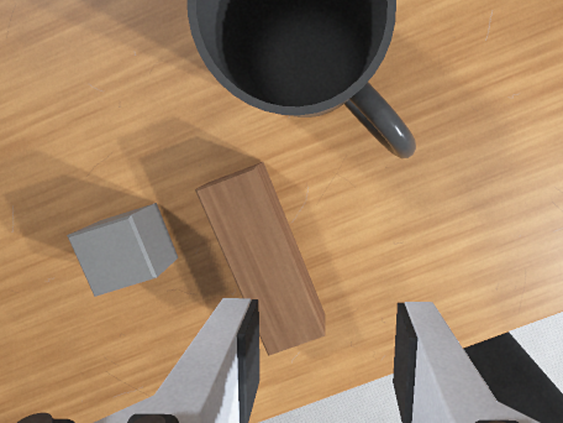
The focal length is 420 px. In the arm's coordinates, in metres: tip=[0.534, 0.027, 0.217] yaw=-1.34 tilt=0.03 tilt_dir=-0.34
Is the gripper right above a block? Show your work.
Block: pixel (263, 256)
Going straight down, the gripper lands at: (326, 214)
Gap right in the image: about -0.033 m
Gap up in the image: about -0.017 m
Image right, in the arm's axes = (cos(yaw), sin(yaw)) = (cos(-1.34), sin(-1.34)) = (0.229, -0.973)
Image up, in the arm's axes = (-sin(yaw), cos(yaw)) = (0.973, 0.229)
Move = gap right * image right + gap up * image up = -0.033 * (0.229, -0.973) + (-0.017) * (0.973, 0.229) = (-0.024, 0.028) m
Goal = tip + move = (0.534, 0.027) + (-0.024, 0.028) = (0.510, 0.055) m
Distance to move = sqrt((-0.024)^2 + 0.028^2) = 0.037 m
Lined up (within 0.02 m)? 0.037 >= 0.02, so no
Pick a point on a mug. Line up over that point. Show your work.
Mug: pixel (300, 46)
Going straight down, the gripper lands at: (326, 214)
Gap right in the image: about -0.016 m
Gap up in the image: about 0.091 m
Image right, in the arm's axes = (cos(yaw), sin(yaw)) = (cos(-1.34), sin(-1.34)) = (0.229, -0.973)
Image up, in the arm's axes = (-sin(yaw), cos(yaw)) = (0.973, 0.229)
Move = gap right * image right + gap up * image up = -0.016 * (0.229, -0.973) + 0.091 * (0.973, 0.229) = (0.085, 0.036) m
Goal = tip + move = (0.534, 0.027) + (0.085, 0.036) = (0.619, 0.063) m
Distance to move = sqrt(0.085^2 + 0.036^2) = 0.092 m
Lined up before the move (within 0.02 m)? 0.092 >= 0.02, so no
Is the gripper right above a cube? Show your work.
Cube: pixel (124, 249)
Going straight down, the gripper lands at: (326, 214)
Gap right in the image: about -0.101 m
Gap up in the image: about -0.011 m
Image right, in the arm's axes = (cos(yaw), sin(yaw)) = (cos(-1.34), sin(-1.34)) = (0.229, -0.973)
Image up, in the arm's axes = (-sin(yaw), cos(yaw)) = (0.973, 0.229)
Move = gap right * image right + gap up * image up = -0.101 * (0.229, -0.973) + (-0.011) * (0.973, 0.229) = (-0.034, 0.096) m
Goal = tip + move = (0.534, 0.027) + (-0.034, 0.096) = (0.500, 0.123) m
Distance to move = sqrt((-0.034)^2 + 0.096^2) = 0.102 m
Lined up (within 0.02 m)? 0.102 >= 0.02, so no
